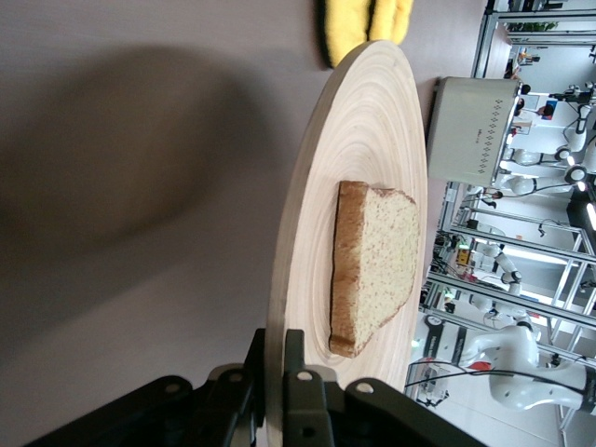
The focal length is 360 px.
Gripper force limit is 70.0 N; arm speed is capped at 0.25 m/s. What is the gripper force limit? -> 70.0 N
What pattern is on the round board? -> Curved wood grain lines.
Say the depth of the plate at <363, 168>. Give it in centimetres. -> 24.6 cm
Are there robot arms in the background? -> Yes, several white ones.
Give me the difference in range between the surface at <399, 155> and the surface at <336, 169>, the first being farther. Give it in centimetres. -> 7.8 cm
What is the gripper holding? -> A round wooden board.
